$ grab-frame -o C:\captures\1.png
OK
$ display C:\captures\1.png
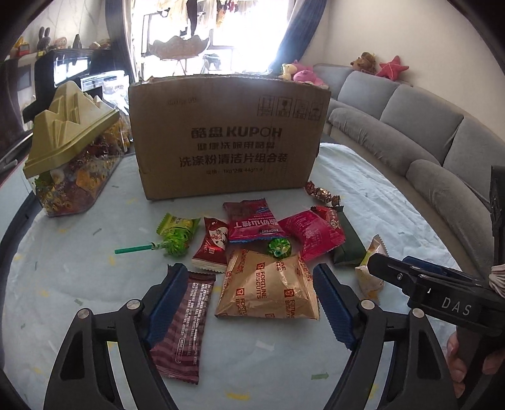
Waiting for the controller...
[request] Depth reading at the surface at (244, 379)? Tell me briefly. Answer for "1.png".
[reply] Roughly 102 mm.
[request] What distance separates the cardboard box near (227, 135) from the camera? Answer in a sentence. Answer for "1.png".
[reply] I'd estimate 199 mm.
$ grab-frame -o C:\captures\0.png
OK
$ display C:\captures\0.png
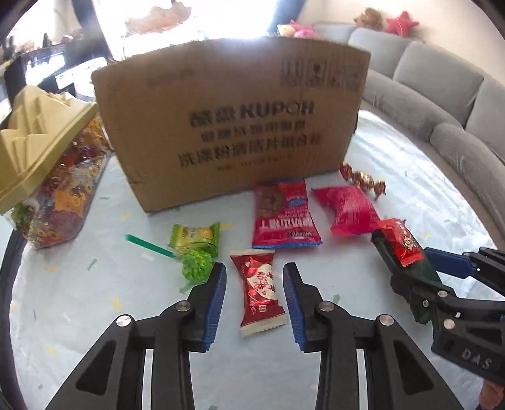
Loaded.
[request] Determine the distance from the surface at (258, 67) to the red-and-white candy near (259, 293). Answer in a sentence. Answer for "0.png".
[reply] I get 156 mm.
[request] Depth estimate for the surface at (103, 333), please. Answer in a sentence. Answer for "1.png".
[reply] The depth is 51 mm.
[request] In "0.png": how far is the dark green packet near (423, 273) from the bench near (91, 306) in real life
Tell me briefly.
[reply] Looks like 267 mm.
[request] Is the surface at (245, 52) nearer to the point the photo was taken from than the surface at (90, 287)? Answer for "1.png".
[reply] No
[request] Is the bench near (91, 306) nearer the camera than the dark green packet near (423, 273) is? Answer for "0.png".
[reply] No
